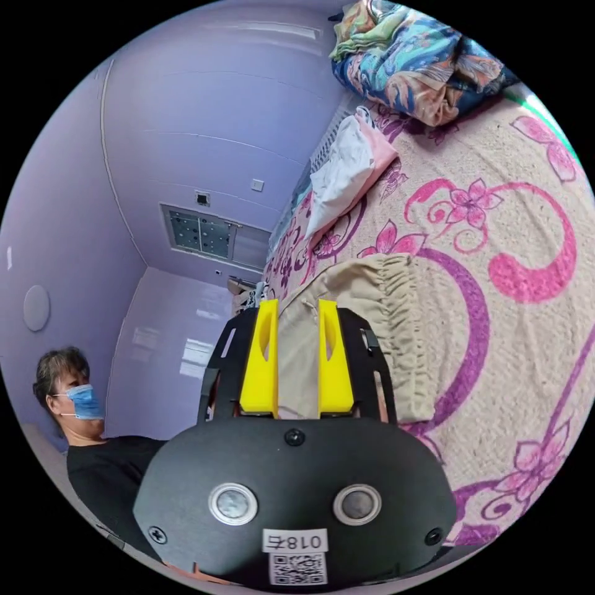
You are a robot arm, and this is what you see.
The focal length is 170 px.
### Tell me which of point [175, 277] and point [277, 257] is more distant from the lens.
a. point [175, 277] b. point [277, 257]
a. point [175, 277]

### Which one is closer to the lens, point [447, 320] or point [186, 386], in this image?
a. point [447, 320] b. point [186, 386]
a. point [447, 320]

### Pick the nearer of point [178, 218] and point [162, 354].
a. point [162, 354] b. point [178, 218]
b. point [178, 218]

